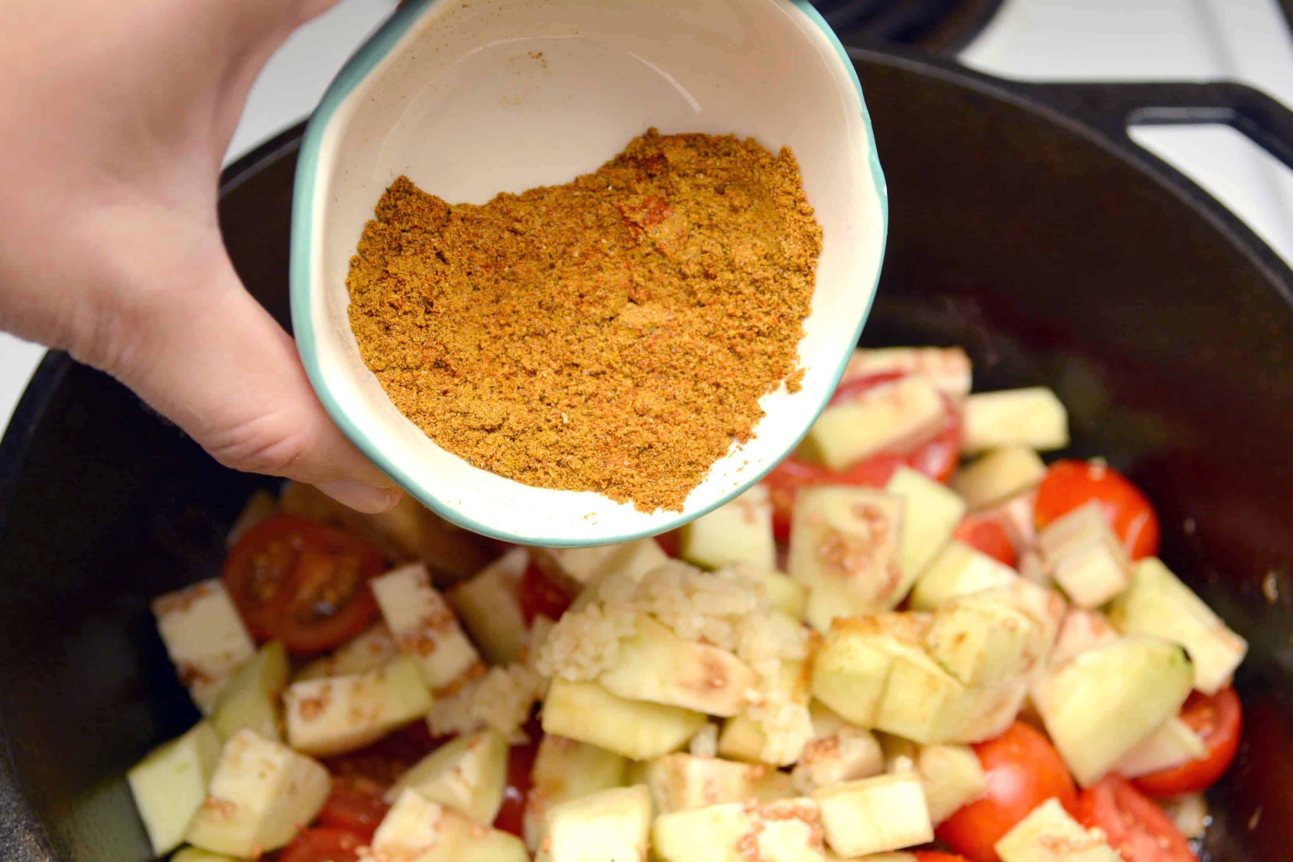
(1) Compare the depth of the spot at pixel x=480, y=149 and the diced zucchini cube at x=617, y=720. Which is farther? Reply in plain English.
Solution: Between the spot at pixel x=480, y=149 and the diced zucchini cube at x=617, y=720, the more distant from the lens is the diced zucchini cube at x=617, y=720.
(2) What's the as-the-crow-flies distance from the spot at pixel x=187, y=366 to the diced zucchini cube at x=617, y=720? Reply in plain English.
Solution: The segment joining the spot at pixel x=187, y=366 and the diced zucchini cube at x=617, y=720 has a length of 3.8 inches.
(3) Give the depth of the spot at pixel x=290, y=576 relative to the camera. Reply in plain English.
Solution: In camera coordinates, the spot at pixel x=290, y=576 has a depth of 10.2 inches.
(4) Tell me if the spot at pixel x=187, y=366 is beyond 3 inches from the camera. (yes/no)
Solution: yes
(5) Could you estimate how far the spot at pixel x=790, y=225 is from the camera? Reply in plain English.
Solution: The spot at pixel x=790, y=225 has a depth from the camera of 6.9 inches.
(6) Based on this photo, what's the distance between the spot at pixel x=480, y=149 and the spot at pixel x=790, y=225? Reply in plain English.
Solution: Measured in 3D, the distance from the spot at pixel x=480, y=149 to the spot at pixel x=790, y=225 is 1.8 inches.
